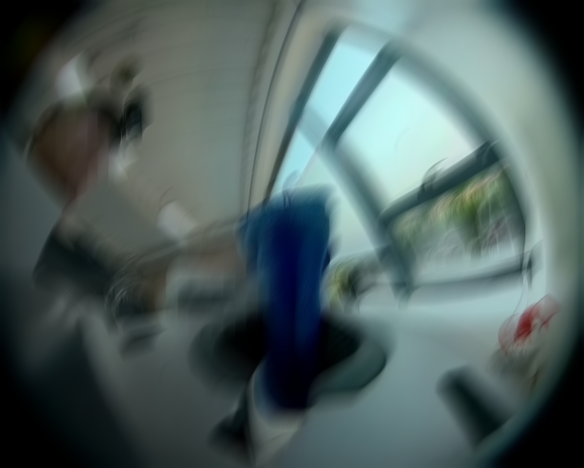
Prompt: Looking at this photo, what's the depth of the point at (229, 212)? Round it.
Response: about 11 feet

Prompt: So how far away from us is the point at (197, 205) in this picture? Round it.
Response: about 8 feet

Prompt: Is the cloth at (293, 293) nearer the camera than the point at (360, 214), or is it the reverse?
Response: the cloth at (293, 293)

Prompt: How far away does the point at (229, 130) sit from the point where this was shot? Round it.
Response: about 5 feet

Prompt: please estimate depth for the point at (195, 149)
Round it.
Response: about 5 feet

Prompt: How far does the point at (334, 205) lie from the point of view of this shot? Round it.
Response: about 5 feet

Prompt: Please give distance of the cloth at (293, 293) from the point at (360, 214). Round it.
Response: about 4 feet

